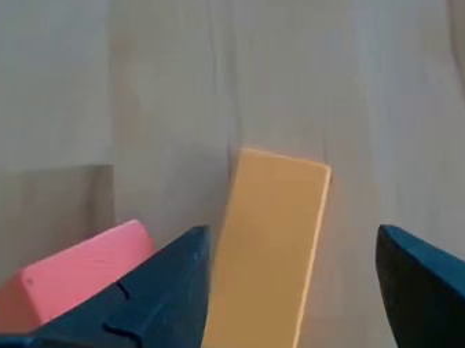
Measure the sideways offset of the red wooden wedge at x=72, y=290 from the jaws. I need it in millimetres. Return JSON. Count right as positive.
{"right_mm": -63}
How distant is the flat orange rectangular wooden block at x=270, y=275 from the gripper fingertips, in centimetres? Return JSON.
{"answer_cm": 2.6}
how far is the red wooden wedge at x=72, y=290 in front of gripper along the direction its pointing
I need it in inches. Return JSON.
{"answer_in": 0.4}
